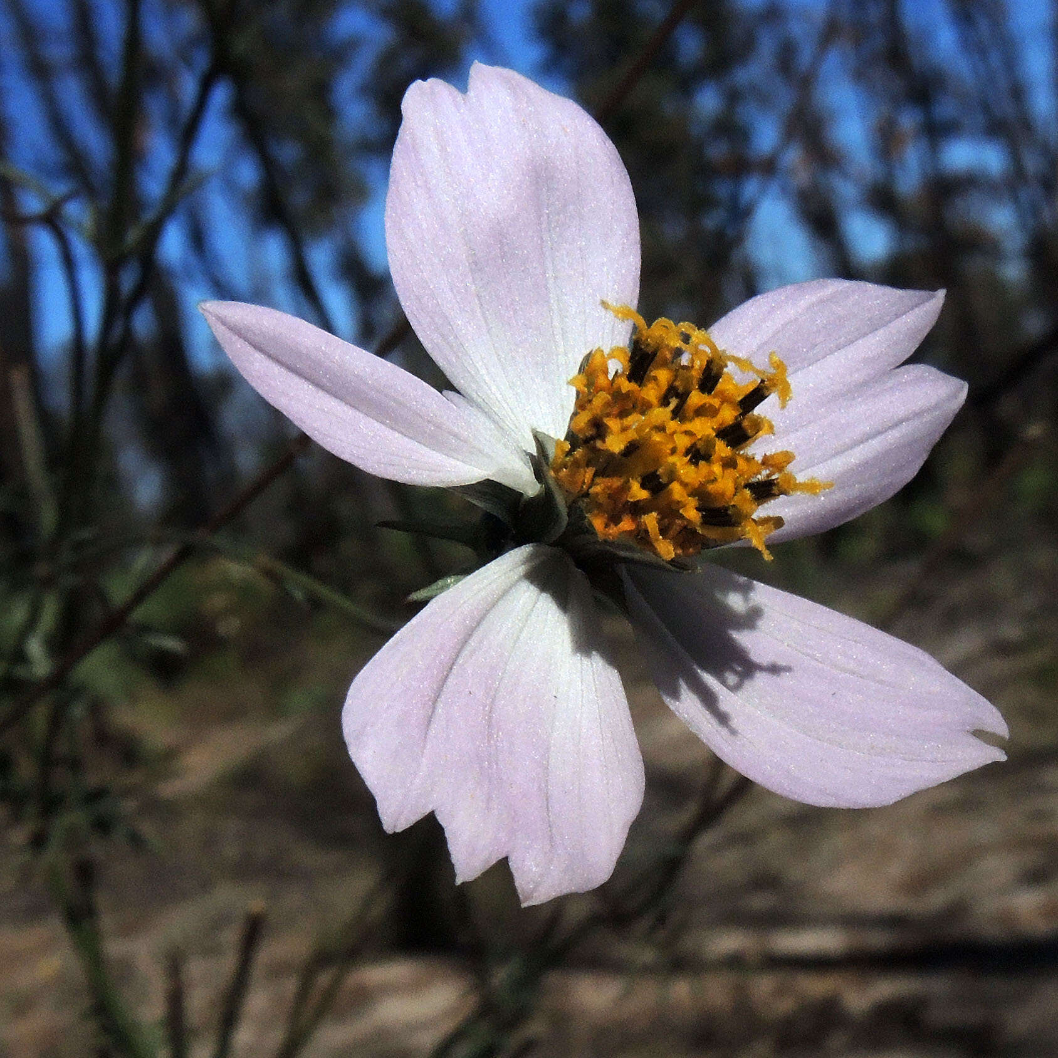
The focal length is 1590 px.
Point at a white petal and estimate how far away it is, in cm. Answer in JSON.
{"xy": [806, 690], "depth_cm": 8.0}
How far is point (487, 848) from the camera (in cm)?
6.8
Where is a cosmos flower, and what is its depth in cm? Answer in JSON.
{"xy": [615, 504], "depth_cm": 7.8}
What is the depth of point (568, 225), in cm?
8.5
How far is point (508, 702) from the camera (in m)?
0.074
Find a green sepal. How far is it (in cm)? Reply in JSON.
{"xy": [545, 501], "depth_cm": 7.9}
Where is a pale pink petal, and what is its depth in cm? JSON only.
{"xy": [510, 241], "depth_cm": 8.2}
